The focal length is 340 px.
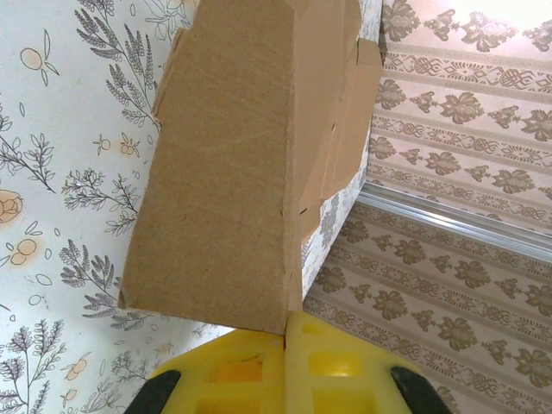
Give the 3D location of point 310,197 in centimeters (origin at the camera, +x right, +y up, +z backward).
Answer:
(4.5, 1.5, -48.3)

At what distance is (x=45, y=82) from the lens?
148 mm

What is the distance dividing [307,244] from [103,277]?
15.92 inches

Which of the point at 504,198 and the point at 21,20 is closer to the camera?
the point at 21,20

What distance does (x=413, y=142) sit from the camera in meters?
0.712

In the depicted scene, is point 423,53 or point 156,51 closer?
point 156,51

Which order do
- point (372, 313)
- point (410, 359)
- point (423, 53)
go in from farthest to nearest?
point (372, 313) → point (410, 359) → point (423, 53)

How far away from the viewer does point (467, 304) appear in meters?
0.688

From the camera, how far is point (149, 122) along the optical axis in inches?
8.04

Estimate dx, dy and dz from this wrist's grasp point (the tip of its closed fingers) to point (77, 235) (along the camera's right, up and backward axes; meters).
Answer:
(-0.114, 0.019, -0.092)

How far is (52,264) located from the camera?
178 millimetres

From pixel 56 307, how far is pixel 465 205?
31.90 inches

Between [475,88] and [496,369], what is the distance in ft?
1.658

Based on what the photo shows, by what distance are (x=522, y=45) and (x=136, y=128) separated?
0.561m

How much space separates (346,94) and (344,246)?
1.404 feet

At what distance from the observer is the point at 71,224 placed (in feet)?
0.592

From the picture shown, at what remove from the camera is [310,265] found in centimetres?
63.8

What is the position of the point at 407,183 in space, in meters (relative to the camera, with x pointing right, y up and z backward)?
(0.310, 0.059, -0.809)

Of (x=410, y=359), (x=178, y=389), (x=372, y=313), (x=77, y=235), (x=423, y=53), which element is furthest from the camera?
(x=372, y=313)

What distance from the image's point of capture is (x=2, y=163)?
0.143 m

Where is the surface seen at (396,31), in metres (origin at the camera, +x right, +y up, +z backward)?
(0.196, 0.295, -0.558)

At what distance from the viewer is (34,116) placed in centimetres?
14.8

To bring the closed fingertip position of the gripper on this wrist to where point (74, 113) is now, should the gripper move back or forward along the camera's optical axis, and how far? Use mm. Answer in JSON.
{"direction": "forward", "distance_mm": 69}

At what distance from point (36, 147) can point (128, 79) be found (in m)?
0.059

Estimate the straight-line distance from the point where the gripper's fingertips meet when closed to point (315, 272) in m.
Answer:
0.609

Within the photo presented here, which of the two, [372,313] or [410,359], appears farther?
[372,313]

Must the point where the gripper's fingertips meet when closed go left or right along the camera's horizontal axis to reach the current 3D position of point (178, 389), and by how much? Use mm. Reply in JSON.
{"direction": "left", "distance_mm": 19}
